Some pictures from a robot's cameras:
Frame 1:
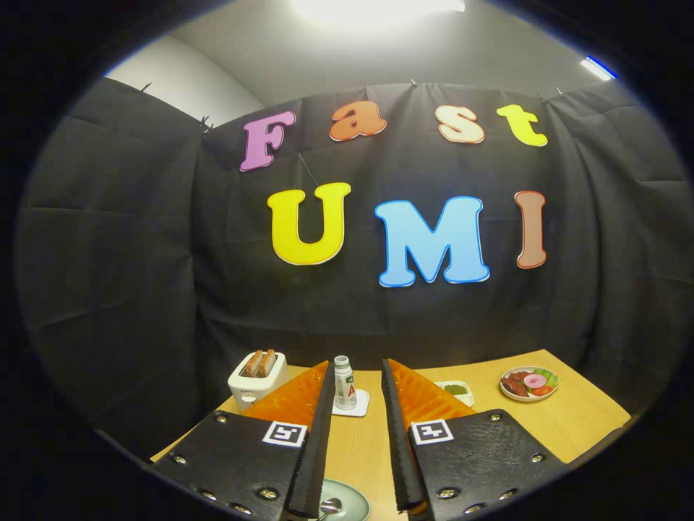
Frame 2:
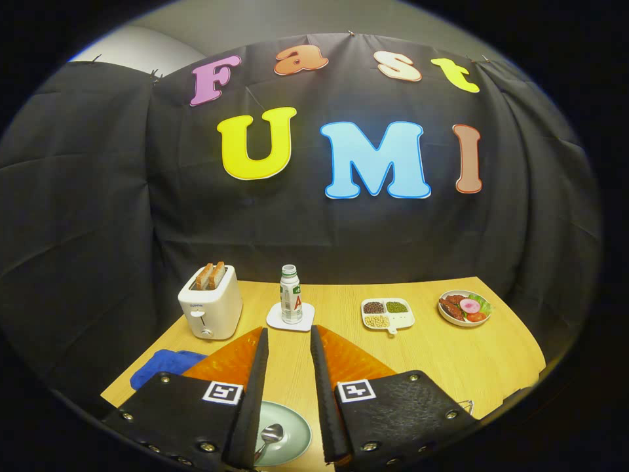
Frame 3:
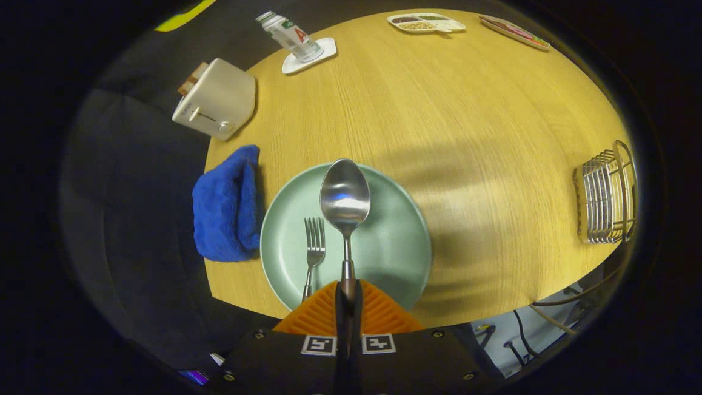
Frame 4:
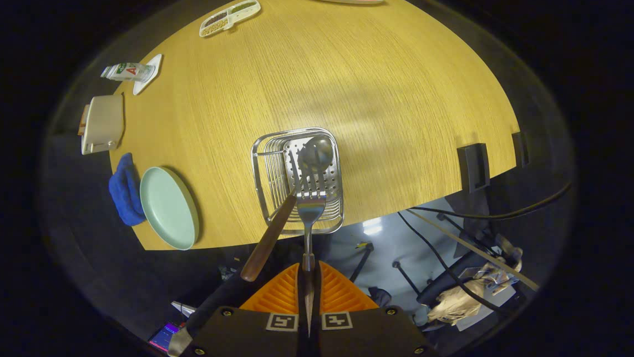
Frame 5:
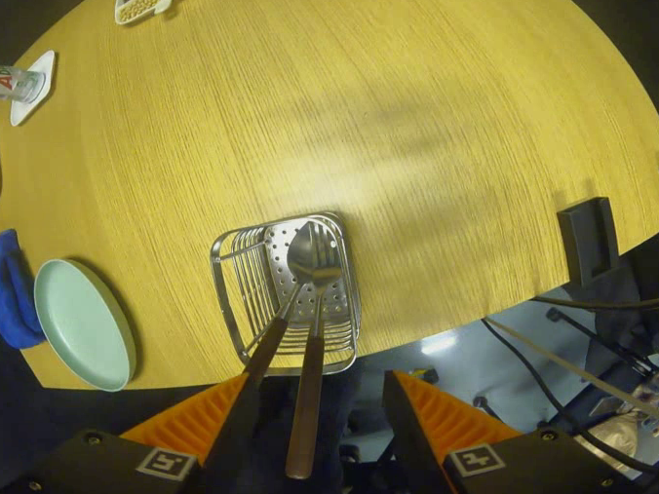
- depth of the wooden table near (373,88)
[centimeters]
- 24.2cm
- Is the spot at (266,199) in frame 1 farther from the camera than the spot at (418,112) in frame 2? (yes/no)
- yes
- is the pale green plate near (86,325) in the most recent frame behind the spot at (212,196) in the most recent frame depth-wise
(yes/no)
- yes
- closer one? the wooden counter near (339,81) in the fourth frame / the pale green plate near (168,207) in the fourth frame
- the wooden counter
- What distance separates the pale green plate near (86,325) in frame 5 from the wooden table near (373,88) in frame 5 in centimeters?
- 46.1cm
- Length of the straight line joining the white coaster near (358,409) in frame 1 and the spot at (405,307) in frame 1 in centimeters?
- 36.1cm
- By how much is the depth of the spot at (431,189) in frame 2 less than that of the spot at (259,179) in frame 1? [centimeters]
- 15.4cm
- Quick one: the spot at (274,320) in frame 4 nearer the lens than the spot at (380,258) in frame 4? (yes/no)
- yes
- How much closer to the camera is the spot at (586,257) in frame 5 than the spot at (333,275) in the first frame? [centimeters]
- 49.3cm
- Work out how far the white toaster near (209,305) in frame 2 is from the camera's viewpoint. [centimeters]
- 40.9cm
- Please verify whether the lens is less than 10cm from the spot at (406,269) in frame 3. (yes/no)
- no
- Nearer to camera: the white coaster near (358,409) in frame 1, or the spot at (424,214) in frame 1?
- the white coaster near (358,409) in frame 1
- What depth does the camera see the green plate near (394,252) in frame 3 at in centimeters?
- 17.8cm
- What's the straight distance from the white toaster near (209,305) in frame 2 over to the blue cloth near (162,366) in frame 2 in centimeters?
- 19.8cm
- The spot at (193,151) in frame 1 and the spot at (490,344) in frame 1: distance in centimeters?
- 145.7cm
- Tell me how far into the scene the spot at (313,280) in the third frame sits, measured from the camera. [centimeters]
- 20.8cm
